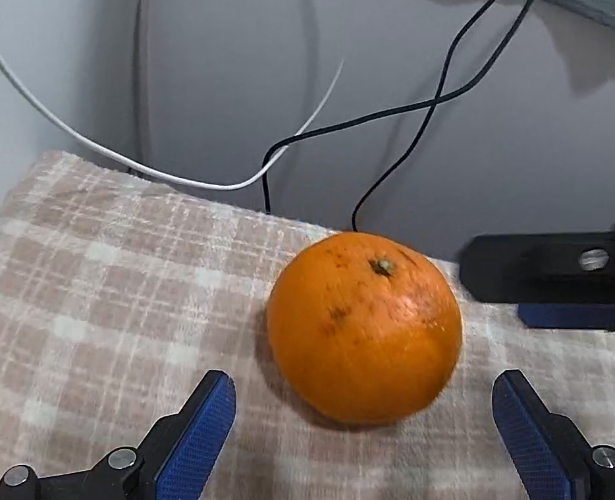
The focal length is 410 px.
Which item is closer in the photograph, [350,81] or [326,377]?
[326,377]

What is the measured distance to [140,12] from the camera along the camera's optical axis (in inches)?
10.44

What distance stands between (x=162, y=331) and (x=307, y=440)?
0.07m

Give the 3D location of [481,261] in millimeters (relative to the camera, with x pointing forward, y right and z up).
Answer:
(101, 46, -3)

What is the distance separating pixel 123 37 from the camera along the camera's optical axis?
0.864 feet

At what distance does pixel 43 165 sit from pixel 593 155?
441mm

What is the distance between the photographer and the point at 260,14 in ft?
0.88

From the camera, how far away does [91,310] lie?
0.501 feet

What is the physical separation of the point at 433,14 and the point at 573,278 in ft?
0.81

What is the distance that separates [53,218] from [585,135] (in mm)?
408

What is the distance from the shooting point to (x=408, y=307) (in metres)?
0.13

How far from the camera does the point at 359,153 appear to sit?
1.171 ft

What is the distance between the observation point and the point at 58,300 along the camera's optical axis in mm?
151

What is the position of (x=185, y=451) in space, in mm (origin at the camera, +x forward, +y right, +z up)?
(81, -29, -44)

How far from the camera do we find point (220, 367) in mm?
154

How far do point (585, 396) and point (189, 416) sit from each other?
0.21 metres

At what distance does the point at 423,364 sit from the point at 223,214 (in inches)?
4.86

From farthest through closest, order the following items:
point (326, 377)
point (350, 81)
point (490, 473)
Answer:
point (350, 81) > point (490, 473) > point (326, 377)

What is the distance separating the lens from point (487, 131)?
0.32 metres

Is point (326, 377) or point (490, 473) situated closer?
point (326, 377)

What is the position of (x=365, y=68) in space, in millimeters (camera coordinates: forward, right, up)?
(293, 42, 142)

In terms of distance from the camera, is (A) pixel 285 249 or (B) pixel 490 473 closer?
(B) pixel 490 473

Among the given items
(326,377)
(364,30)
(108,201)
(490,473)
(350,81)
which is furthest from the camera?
(350,81)
